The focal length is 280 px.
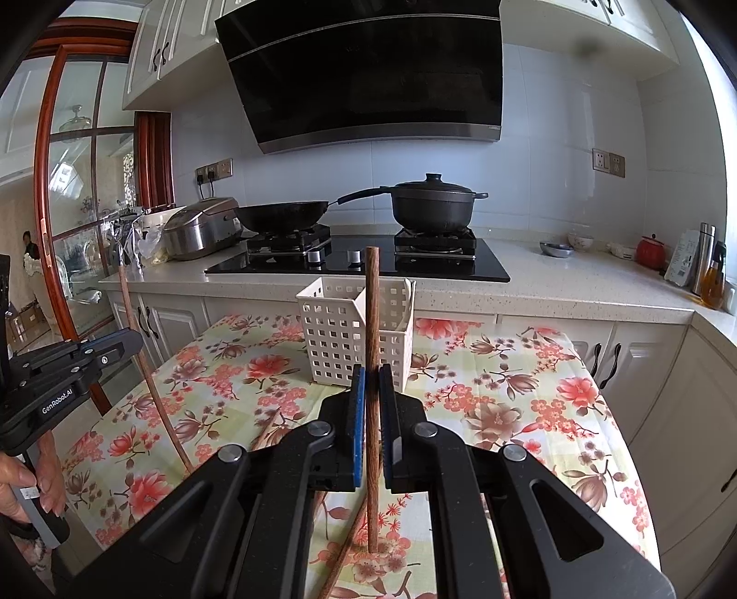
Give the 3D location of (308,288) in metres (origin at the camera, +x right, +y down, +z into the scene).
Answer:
(-0.088, -0.023, 0.396)

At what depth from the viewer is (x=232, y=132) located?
1053 mm

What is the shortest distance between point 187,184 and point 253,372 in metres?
1.34

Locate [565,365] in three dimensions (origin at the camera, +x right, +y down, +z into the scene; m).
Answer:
(0.349, 0.108, 0.414)

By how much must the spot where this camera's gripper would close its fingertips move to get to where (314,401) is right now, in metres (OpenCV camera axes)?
(-0.082, 0.104, 0.263)

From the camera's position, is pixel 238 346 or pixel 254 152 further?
pixel 254 152

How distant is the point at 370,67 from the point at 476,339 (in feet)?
2.77

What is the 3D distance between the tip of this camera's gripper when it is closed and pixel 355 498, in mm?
202

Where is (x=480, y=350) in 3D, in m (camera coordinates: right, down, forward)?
(0.201, 0.083, 0.487)

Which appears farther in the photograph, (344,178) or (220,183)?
(220,183)

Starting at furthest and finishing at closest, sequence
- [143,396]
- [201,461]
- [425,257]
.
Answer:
[425,257]
[143,396]
[201,461]

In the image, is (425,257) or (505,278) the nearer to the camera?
(505,278)

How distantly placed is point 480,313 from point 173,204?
4.751ft

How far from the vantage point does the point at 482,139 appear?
798 millimetres

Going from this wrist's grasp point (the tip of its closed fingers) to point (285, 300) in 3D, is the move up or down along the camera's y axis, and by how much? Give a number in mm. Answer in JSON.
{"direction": "up", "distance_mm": 45}

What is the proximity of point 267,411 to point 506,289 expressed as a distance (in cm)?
46.6

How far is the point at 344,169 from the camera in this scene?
1.03 m

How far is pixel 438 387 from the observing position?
40.7cm

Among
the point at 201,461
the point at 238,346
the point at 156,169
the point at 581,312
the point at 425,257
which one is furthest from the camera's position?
the point at 156,169

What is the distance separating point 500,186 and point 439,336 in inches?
27.99

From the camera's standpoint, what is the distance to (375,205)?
1062 mm

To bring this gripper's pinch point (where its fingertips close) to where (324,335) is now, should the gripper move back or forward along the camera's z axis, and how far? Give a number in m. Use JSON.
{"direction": "forward", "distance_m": 0.255}

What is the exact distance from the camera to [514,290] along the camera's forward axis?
49.3 centimetres

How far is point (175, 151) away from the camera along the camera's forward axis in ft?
3.79

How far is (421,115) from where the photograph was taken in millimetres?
775

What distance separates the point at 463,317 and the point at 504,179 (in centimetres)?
68.2

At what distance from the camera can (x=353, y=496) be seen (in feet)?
0.81
